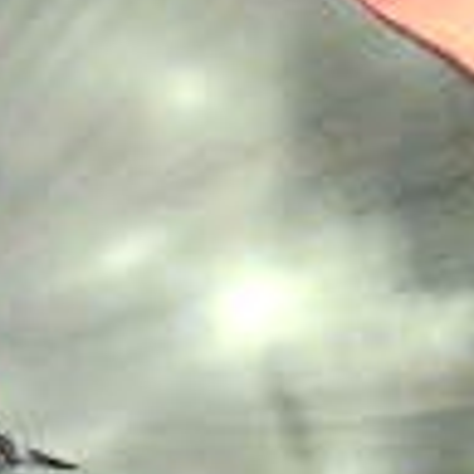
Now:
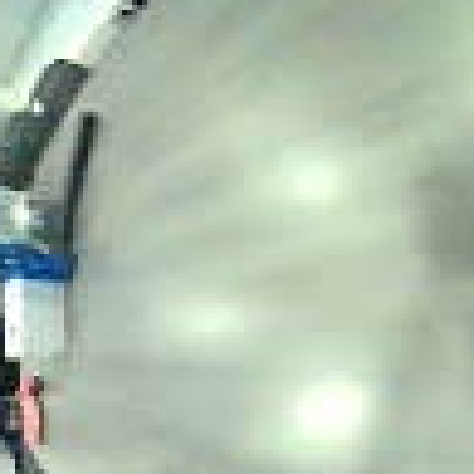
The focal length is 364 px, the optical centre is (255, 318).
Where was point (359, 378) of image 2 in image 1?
[192, 56]
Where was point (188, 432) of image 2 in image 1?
[66, 239]
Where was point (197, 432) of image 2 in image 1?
[74, 230]
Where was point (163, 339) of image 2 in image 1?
[23, 167]
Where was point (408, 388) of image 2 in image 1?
[236, 35]
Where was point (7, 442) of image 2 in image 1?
out of view
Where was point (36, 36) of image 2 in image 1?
out of view
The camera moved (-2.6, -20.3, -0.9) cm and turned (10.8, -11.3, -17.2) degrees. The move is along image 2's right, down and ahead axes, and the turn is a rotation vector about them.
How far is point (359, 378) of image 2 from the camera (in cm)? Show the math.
In image 1: (192, 56)
Lens distortion: too large to triangulate
Estimated depth ≈ 28.9 cm
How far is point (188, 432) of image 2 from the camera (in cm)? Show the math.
In image 1: (66, 239)
Lens distortion: too large to triangulate
Estimated depth ≈ 43.7 cm
